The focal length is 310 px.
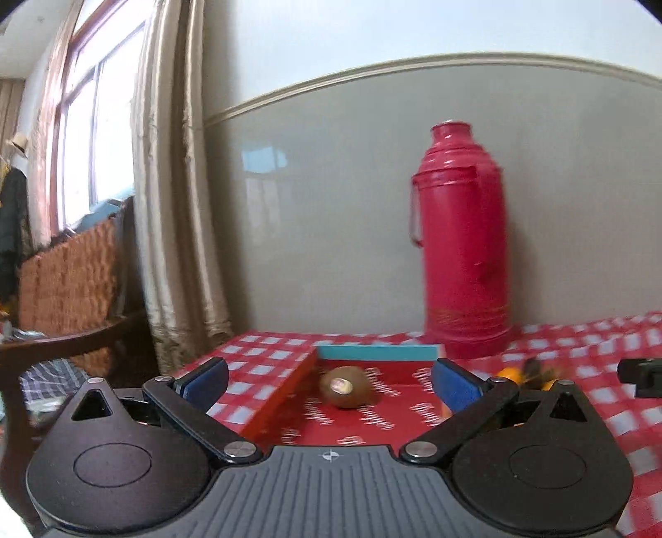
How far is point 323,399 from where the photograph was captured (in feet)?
1.235

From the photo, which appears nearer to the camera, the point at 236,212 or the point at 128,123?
the point at 236,212

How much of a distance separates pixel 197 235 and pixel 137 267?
0.774 feet

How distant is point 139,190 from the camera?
0.616 meters

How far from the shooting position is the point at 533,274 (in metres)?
0.505

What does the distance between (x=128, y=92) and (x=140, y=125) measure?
69.6cm

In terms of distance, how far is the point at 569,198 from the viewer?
17.73 inches

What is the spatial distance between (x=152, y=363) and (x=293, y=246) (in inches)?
19.41

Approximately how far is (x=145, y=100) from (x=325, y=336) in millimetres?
728

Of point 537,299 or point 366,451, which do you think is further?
point 537,299

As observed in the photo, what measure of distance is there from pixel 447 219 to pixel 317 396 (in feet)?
0.982

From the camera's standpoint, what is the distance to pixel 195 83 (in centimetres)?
59.3

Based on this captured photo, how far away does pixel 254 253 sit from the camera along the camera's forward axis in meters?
0.710

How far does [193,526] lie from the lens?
0.036 meters

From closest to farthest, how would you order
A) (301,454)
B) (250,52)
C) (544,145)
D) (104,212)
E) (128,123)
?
(301,454) < (544,145) < (250,52) < (104,212) < (128,123)

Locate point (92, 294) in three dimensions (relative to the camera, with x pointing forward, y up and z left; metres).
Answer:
(0.726, -0.024, 0.718)

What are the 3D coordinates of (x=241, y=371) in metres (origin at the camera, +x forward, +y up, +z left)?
(0.483, -0.142, 0.149)

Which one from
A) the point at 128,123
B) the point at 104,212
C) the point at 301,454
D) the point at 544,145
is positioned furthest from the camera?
the point at 128,123

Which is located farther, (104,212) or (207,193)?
(104,212)

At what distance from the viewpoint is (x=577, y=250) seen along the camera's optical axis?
461 millimetres

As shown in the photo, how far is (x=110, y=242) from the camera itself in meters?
0.705

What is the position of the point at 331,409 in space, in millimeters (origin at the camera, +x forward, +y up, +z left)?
(354, -149, 0)

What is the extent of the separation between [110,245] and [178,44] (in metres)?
0.594
